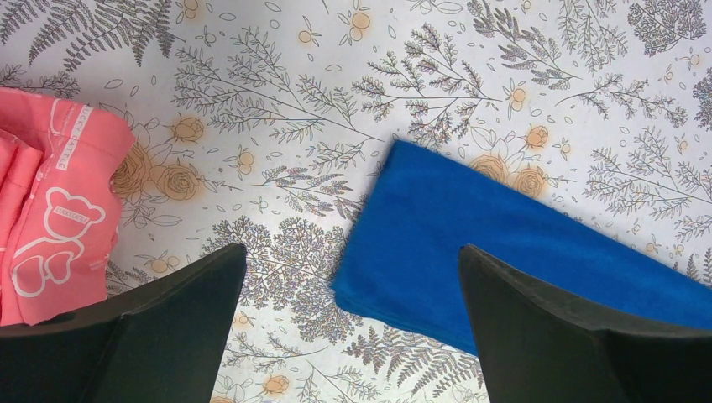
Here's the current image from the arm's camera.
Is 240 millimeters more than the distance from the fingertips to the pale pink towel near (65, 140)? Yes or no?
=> Yes.
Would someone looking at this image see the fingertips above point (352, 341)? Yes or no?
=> Yes.
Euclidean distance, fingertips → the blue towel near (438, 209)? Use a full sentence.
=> The straight-line distance between the gripper tips and the blue towel near (438, 209) is 160 millimeters.
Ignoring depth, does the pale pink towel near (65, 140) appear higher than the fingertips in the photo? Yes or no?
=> Yes.
